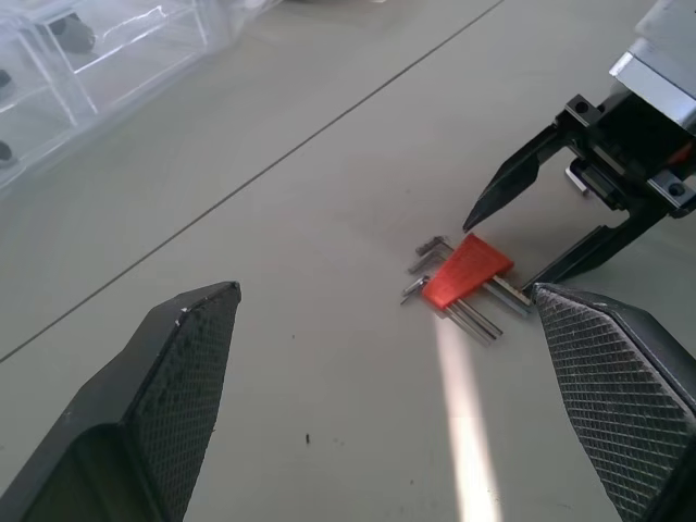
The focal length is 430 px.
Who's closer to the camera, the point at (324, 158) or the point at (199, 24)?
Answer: The point at (324, 158).
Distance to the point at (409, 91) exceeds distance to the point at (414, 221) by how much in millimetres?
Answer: 90 mm.
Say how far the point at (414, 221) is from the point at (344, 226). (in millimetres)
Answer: 42 mm.
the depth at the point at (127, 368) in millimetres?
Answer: 65 mm.
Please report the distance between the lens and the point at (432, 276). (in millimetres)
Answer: 233 mm.
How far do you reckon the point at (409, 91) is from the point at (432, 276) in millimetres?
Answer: 186 mm.
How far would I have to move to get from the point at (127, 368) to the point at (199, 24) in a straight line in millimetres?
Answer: 434 mm.
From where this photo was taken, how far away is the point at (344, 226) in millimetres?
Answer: 260 mm.
